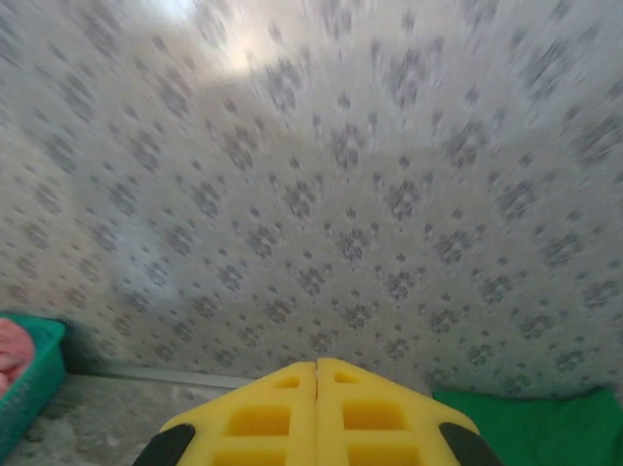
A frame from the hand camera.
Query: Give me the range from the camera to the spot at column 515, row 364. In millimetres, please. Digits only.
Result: 559
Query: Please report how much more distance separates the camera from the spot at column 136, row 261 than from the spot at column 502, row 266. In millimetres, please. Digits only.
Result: 107
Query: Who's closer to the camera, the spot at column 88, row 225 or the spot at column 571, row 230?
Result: spot at column 571, row 230
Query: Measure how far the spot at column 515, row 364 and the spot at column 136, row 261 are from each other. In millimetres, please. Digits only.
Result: 562
